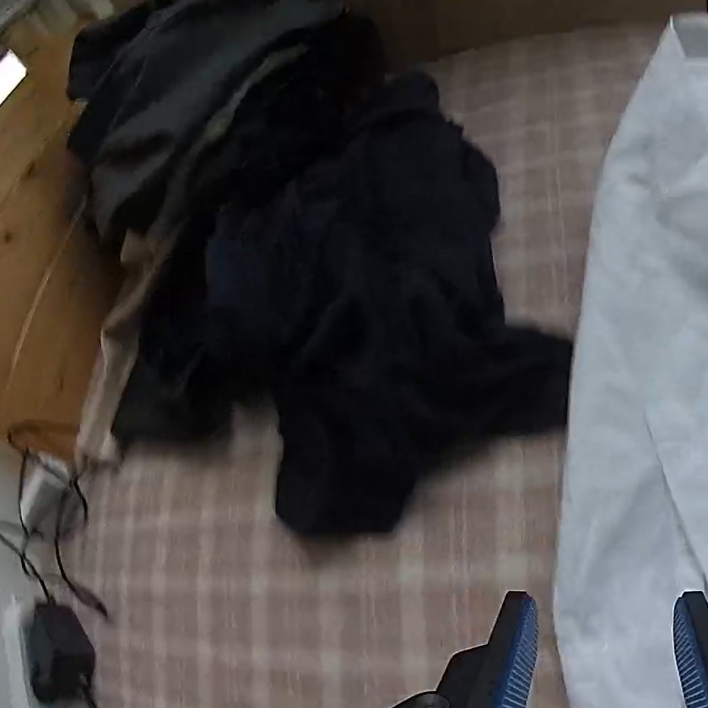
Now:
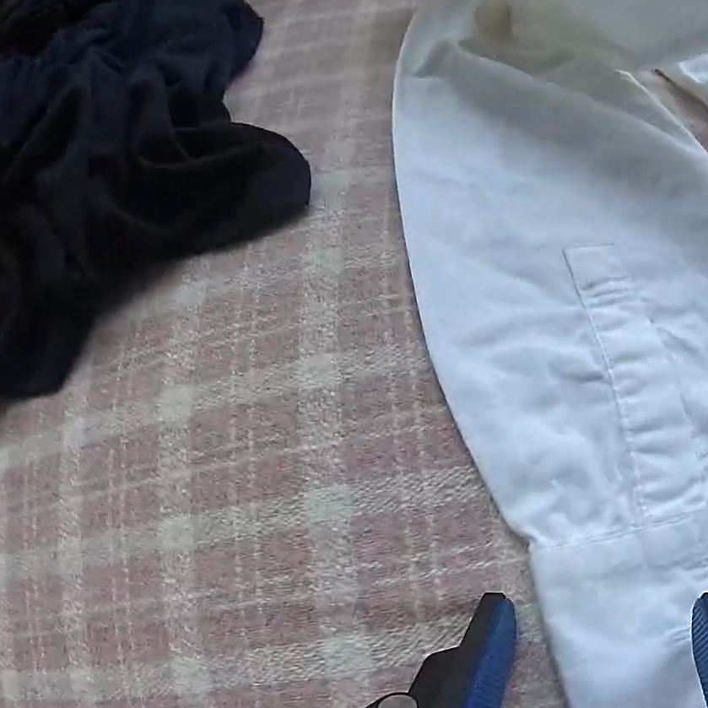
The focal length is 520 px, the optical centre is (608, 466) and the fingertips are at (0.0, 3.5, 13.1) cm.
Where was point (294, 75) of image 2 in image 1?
[547, 244]
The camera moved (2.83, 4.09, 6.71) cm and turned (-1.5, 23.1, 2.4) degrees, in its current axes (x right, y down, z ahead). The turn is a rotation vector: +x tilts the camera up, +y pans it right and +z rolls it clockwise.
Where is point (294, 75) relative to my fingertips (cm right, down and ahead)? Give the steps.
Match in image 1: (547, 244)
Lens distortion: too large to triangulate
Depth by eye ≈ 15.6 cm
Right of the camera ≈ -14.7 cm
Down from the camera ≈ -18.3 cm
Offset = (right, down, depth) − fingertips = (-14.7, -18.3, 15.6) − (0.0, 3.5, 13.1) = (-14.7, -21.8, 2.5) cm
Between the fingers? no
